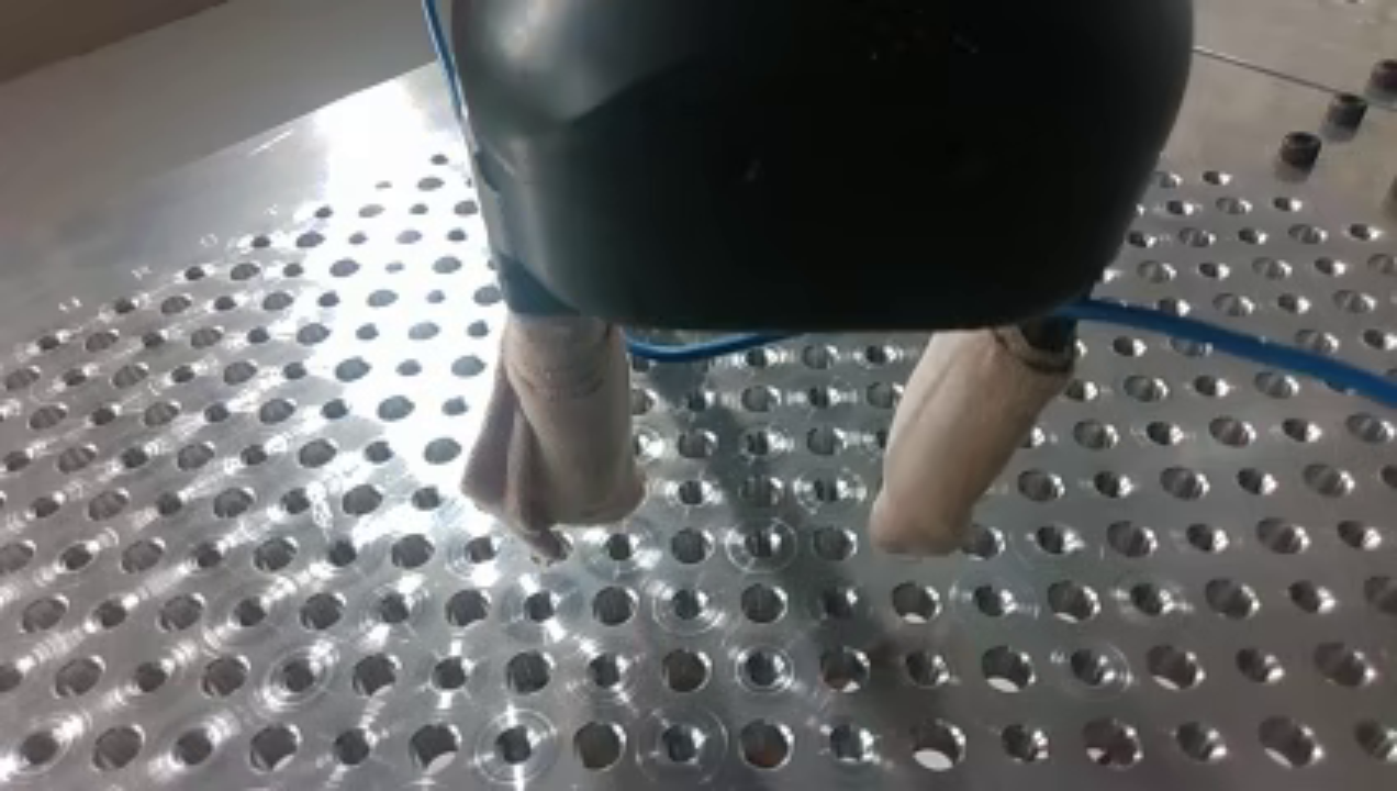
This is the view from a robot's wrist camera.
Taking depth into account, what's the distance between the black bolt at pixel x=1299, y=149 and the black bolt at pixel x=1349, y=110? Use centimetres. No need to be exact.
3

